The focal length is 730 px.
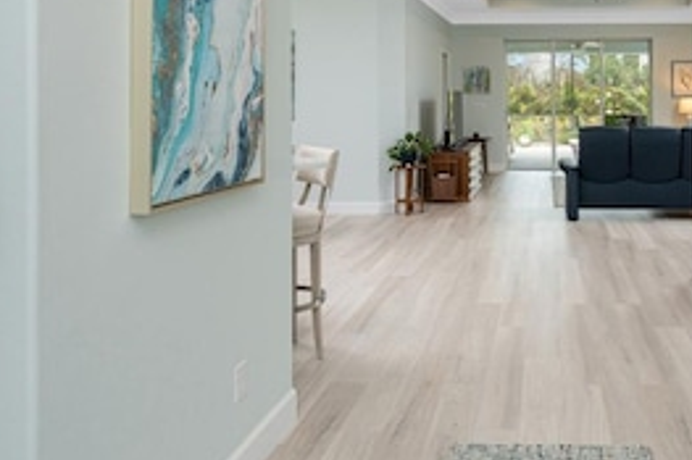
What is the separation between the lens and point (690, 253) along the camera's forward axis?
5662 millimetres

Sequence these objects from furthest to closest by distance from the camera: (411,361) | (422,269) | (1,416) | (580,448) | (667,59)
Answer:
1. (667,59)
2. (422,269)
3. (411,361)
4. (580,448)
5. (1,416)

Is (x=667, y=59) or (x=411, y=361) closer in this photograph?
(x=411, y=361)

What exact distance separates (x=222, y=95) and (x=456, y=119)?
9849mm

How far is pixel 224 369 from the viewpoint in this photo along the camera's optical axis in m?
2.56

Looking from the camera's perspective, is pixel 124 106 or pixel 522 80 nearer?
pixel 124 106

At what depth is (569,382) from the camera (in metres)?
3.29

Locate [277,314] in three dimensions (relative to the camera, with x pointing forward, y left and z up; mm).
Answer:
(2956, 219, -293)

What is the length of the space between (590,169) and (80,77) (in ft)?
21.0

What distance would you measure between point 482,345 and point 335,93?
491 centimetres

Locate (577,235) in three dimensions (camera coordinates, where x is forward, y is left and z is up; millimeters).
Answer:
(6639, -2173, -67)

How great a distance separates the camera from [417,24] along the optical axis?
8.85 metres

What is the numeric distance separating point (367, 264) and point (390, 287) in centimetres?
76

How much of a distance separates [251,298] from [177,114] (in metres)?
0.87

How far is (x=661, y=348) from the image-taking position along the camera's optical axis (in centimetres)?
359

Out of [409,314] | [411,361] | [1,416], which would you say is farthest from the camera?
[409,314]

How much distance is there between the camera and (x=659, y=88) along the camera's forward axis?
35.4 feet

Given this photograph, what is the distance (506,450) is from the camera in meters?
2.74

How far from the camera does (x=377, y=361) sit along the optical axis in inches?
147

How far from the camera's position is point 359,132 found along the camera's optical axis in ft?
26.9

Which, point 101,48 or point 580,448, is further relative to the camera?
point 580,448

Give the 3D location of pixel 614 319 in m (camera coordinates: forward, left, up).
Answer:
(4.11, -1.55, -0.52)

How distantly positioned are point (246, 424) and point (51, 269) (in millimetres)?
1212
